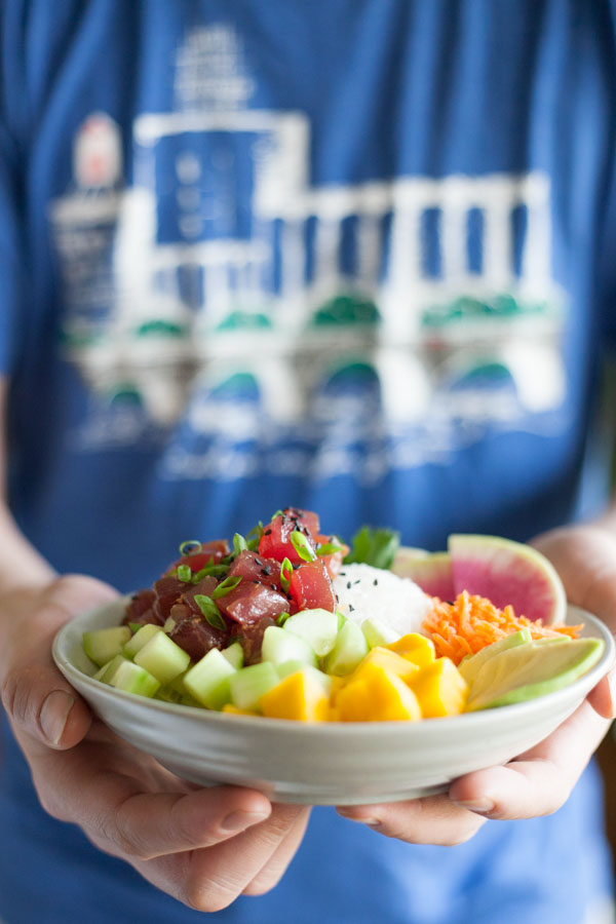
Distance to the watermelon radish slice at (507, 576) exceeds distance to the avocado slice at (532, 671) by how much?
[a] 5.9 in
[b] 3.3 in
Answer: [a]
From where the camera stands, is the mango chunk at (376, 697) or the spot at pixel (127, 153) closer?
[a] the spot at pixel (127, 153)
[b] the mango chunk at (376, 697)
Answer: [b]
What is the direct line distance between the avocado slice at (532, 671) and the spot at pixel (127, 153)?
[a] 17.1 in
[b] 9.5 in
Answer: [a]
